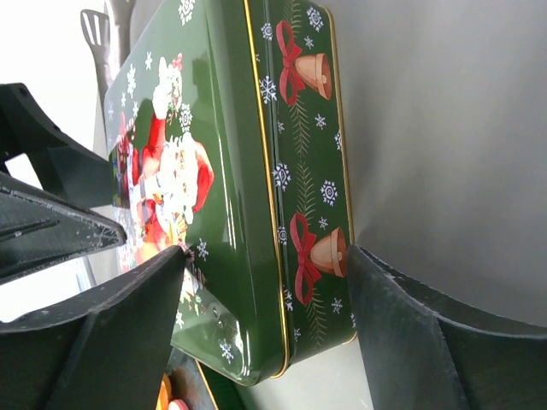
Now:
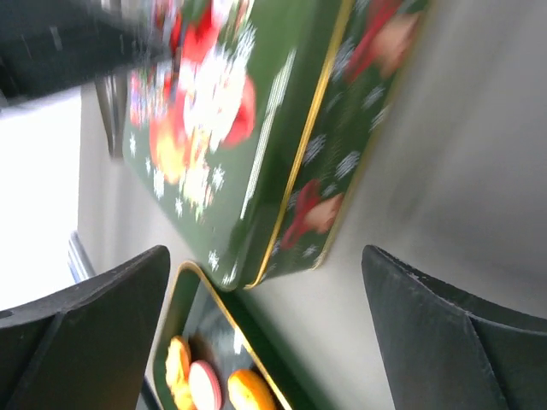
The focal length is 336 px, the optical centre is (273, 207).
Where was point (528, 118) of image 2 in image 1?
[491, 232]
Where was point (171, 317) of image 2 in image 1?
hidden
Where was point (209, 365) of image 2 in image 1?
[187, 402]
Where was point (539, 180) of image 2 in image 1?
[498, 301]
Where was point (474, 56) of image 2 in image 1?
[442, 154]
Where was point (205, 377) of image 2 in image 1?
out of view
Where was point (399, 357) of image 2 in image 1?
on the gripper
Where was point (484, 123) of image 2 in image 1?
[448, 226]
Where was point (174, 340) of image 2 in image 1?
hidden
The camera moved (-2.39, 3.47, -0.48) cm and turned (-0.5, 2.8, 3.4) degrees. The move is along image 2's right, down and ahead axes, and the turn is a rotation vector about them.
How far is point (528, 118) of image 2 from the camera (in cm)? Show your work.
Match in image 1: (491, 232)
Lens distortion: small
Corrected for the turn = (491, 232) rotated by (0.5, -2.8, -3.4) degrees = (469, 216)
Disparity in y = 216 - 118 = 98 px
Pixels from centre = 216 - 207 = 9 px
Depth = (focal length * move down - pixels from centre * move ahead) / disparity = (336 * 3.47 - 9 * (-0.48)) / 98 = (1165.92 - (-4.32)) / 98 = 1170.24 / 98 = 11.9 cm
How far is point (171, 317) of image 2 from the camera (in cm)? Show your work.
Match in image 1: hidden, so can't triangulate
Depth ≈ 31.6 cm
